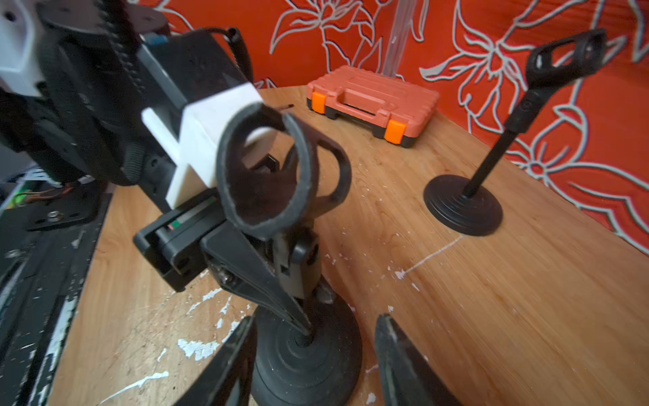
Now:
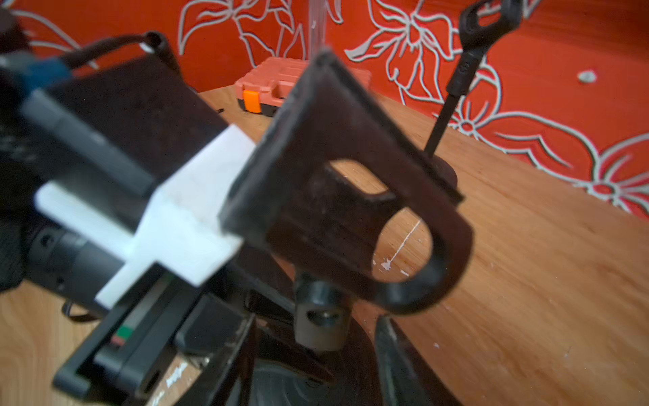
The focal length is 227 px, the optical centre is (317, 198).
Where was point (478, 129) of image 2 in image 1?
[549, 174]
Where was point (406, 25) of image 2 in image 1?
[488, 52]
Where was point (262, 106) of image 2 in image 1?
[326, 108]
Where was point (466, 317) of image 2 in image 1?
[466, 347]
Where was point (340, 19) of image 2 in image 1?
[421, 38]
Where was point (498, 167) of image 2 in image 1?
[560, 219]
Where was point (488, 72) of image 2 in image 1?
[575, 114]
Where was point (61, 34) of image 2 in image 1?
[190, 28]
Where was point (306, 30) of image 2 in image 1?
[385, 44]
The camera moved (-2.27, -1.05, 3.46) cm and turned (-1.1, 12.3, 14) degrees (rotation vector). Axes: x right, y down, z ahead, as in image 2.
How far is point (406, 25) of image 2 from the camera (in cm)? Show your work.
In image 1: (488, 52)
Lens distortion: small, but non-square pixels can throw off triangulation
Depth by eye ≈ 52.2 cm
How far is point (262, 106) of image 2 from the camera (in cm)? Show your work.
In image 1: (326, 108)
Lens distortion: small
With the camera's turn undone = (326, 108) rotated by (1.1, -12.3, -14) degrees = (254, 107)
Shift in x = 254 - 262 = -8 px, too small to triangulate
Depth by eye ≈ 47.5 cm
